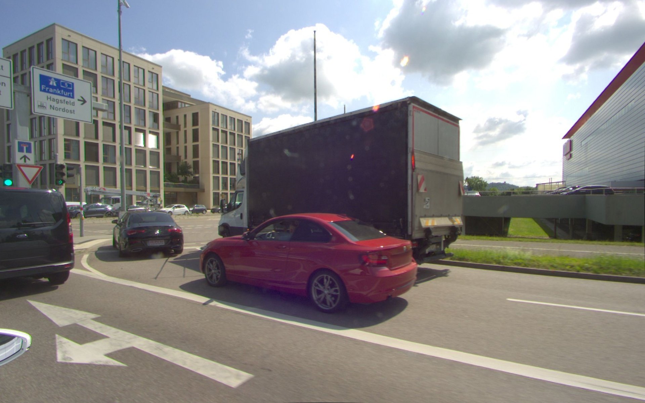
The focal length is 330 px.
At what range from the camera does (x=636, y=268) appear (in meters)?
7.22

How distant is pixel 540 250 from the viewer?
10.3m

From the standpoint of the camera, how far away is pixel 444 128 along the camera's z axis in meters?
7.75

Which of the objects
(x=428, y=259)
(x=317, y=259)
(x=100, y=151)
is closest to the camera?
(x=317, y=259)

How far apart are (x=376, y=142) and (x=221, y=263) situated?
4156 mm

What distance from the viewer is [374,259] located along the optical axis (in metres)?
4.57

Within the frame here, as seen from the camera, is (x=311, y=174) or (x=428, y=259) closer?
(x=428, y=259)

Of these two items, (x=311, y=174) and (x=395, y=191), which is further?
(x=311, y=174)

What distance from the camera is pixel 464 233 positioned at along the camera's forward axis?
7998 mm

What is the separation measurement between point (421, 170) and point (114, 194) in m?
44.3

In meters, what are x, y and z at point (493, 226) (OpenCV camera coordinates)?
(15.35, 1.61, 29.61)

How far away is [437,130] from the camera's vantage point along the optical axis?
739 centimetres

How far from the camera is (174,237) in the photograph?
394 inches

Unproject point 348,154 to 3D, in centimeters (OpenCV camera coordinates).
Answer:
(61, -125, 805)

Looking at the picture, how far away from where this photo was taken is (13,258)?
5.10 meters

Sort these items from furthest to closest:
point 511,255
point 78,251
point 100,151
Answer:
point 100,151
point 511,255
point 78,251

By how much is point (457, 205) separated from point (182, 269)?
6.91m

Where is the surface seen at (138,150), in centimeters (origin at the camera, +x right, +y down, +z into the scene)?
(-3295, -978, 5907)

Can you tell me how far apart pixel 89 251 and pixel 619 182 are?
270 ft

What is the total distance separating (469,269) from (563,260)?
2297mm

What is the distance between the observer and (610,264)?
24.8 feet

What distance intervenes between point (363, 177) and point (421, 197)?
4.72 feet
